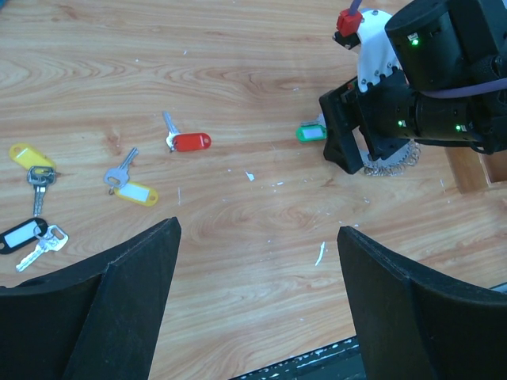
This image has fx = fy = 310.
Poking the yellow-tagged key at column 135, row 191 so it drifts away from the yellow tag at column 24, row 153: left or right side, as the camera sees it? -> left
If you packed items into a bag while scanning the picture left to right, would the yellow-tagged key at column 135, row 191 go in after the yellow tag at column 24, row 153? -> yes
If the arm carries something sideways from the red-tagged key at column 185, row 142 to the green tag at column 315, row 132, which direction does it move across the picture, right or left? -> right
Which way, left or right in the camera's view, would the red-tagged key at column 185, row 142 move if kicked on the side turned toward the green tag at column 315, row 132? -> left
